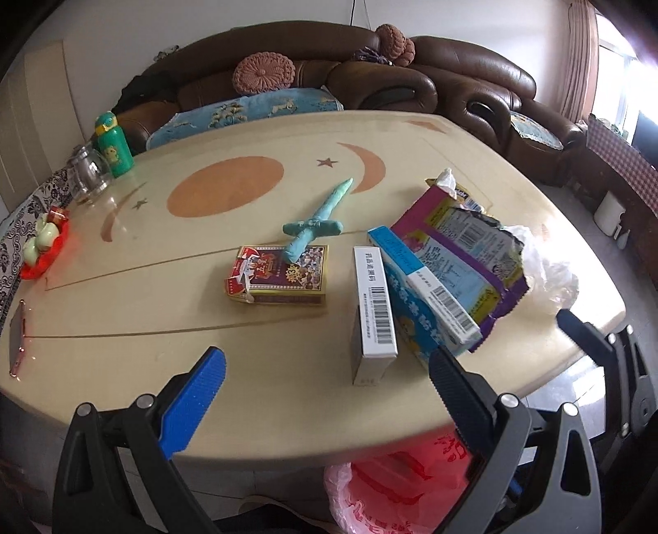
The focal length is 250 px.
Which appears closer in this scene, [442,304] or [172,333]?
[442,304]

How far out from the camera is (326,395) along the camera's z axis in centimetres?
17.7

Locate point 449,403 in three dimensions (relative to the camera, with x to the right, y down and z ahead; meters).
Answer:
(0.052, 0.054, 0.088)

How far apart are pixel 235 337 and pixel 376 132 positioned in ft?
1.752

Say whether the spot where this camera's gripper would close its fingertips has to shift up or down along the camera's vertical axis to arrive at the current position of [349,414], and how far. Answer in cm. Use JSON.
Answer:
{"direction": "down", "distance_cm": 6.7}

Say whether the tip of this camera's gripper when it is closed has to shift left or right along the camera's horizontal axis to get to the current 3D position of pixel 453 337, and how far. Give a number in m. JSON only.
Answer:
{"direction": "right", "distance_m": 0.079}

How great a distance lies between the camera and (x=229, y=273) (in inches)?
10.01

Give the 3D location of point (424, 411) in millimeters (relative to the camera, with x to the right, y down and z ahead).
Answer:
(75, 103, 164)

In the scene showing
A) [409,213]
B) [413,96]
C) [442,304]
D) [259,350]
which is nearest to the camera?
[442,304]

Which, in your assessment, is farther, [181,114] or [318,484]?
[181,114]

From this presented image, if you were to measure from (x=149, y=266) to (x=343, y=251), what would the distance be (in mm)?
245

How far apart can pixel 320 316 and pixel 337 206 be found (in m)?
0.163

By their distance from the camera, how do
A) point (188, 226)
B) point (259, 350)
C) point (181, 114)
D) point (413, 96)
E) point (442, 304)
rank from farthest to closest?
1. point (181, 114)
2. point (413, 96)
3. point (188, 226)
4. point (259, 350)
5. point (442, 304)

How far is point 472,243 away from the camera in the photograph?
208 millimetres

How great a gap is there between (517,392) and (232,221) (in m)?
0.377

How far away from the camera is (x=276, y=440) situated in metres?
0.155

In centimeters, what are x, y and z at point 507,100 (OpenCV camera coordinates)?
(143.2, -140.5, 123.1)

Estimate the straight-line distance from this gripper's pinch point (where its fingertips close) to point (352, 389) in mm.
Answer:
74

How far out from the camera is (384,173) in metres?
0.380

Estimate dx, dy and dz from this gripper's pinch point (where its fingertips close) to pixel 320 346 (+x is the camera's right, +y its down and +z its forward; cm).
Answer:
(-0.5, 2.2, 7.3)

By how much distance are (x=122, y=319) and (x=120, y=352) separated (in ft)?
0.142

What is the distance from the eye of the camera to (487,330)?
0.180m

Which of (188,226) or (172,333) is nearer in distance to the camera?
(172,333)

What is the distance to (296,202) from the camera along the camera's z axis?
1.078 feet

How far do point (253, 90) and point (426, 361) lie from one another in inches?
59.03

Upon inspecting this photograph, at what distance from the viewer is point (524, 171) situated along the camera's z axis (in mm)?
1196

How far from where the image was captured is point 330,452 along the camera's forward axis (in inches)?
5.96
